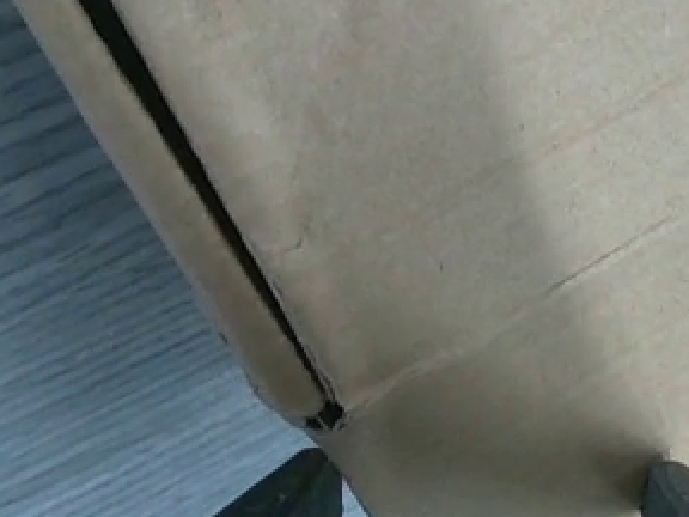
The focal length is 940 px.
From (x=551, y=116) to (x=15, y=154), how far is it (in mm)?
84

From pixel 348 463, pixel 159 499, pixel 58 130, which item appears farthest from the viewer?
pixel 159 499

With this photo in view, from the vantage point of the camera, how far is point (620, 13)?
4.27 inches

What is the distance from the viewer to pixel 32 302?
159mm

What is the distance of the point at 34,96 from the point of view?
0.494 feet

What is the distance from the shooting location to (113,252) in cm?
16.1

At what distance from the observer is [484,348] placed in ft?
0.39

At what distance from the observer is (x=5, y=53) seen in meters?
0.15

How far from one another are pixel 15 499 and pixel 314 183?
0.313 feet

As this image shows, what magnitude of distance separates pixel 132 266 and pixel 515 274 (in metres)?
0.07

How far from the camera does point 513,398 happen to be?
124mm

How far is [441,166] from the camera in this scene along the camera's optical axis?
4.26 inches

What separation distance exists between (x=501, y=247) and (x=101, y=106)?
4.7 cm

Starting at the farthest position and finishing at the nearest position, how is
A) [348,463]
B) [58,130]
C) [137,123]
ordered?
[58,130]
[348,463]
[137,123]

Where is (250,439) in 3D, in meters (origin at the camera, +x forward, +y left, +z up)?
(0.178, 0.017, -0.034)

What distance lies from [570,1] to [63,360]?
4.02 inches

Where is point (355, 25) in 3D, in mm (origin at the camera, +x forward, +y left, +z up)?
(99, -1, 24)

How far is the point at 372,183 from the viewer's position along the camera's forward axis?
4.18 inches

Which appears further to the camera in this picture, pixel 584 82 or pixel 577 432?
pixel 577 432

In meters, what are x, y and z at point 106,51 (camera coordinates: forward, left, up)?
(0.096, 0.022, 0.019)

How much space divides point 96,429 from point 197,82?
0.09 m

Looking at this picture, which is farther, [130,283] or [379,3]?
[130,283]
